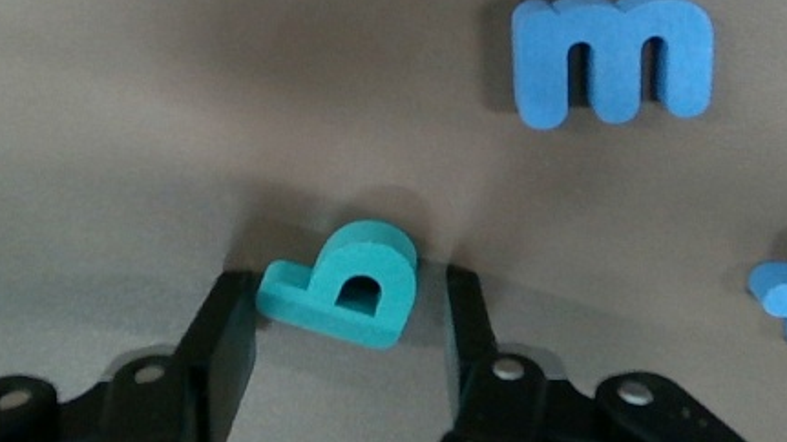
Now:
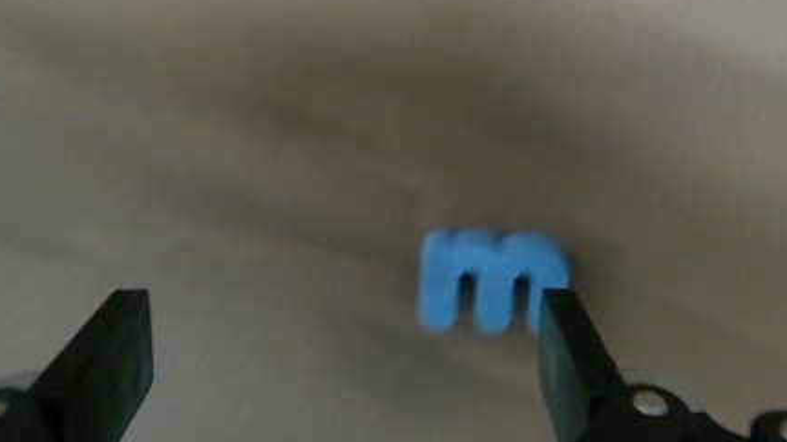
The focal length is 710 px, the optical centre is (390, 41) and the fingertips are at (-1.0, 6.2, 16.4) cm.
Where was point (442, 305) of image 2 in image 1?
[551, 94]
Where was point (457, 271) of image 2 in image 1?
[563, 45]
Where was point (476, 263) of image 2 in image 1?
[587, 32]
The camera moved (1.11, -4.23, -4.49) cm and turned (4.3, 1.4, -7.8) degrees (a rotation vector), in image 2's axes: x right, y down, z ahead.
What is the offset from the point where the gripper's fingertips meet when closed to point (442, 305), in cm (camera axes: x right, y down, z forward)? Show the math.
Match in image 1: (551, 94)
Lens distortion: small
Without the rotation = (551, 94) rotated by (-4.3, -1.4, 7.8) degrees = (522, 168)
Parallax in y = 168 - 305 = -137 px
Pixels from centre = 168 - 41 = 127 px
Depth = (focal length * move down - pixels from centre * move ahead) / parallax = (710 * (-4.23) - 127 * (-4.49)) / (-137) = (-3003.3 - (-570.23)) / (-137) = -2433.07 / (-137) = 17.8 cm
Right of the camera = (x - centre x) * depth / focal length = (442 - 390) * 17.8 / 710 = 1.3 cm
Down from the camera = (y - centre y) * depth / focal length = (305 - 41) * 17.8 / 710 = 6.6 cm
From the fingertips = (right, down, depth) - fingertips = (1.3, 6.6, 17.8) - (-1.0, 6.2, 16.4) = (2.3, 0.4, 1.4) cm
Between the fingers? maybe
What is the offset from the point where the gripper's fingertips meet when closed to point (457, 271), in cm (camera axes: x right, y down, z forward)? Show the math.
Match in image 1: (563, 45)
Lens distortion: small
Without the rotation = (563, 45) rotated by (-4.3, -1.4, 7.8) degrees = (540, 120)
Parallax in y = 120 - 271 = -151 px
Pixels from centre = 120 - 41 = 79 px
Depth = (focal length * move down - pixels from centre * move ahead) / parallax = (710 * (-4.23) - 79 * (-4.49)) / (-151) = (-3003.3 - (-354.71)) / (-151) = -2648.59 / (-151) = 17.5 cm
Right of the camera = (x - centre x) * depth / focal length = (457 - 390) * 17.5 / 710 = 1.7 cm
Down from the camera = (y - centre y) * depth / focal length = (271 - 41) * 17.5 / 710 = 5.7 cm
From the fingertips = (right, down, depth) - fingertips = (1.7, 5.7, 17.5) - (-1.0, 6.2, 16.4) = (2.7, -0.5, 1.1) cm
Between the fingers? maybe
